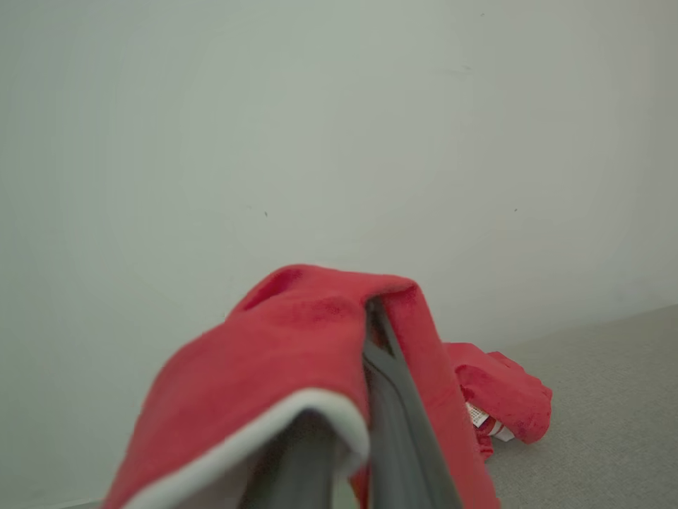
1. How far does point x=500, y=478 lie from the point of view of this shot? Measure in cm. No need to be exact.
About 28 cm from the camera.
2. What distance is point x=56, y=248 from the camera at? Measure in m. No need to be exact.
0.61 m, roughly.
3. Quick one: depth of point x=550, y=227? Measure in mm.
765 mm.
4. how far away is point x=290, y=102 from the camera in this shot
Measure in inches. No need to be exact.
25 in.
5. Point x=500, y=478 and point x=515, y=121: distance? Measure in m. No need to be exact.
I get 0.68 m.
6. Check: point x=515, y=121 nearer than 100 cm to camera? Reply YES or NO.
YES.
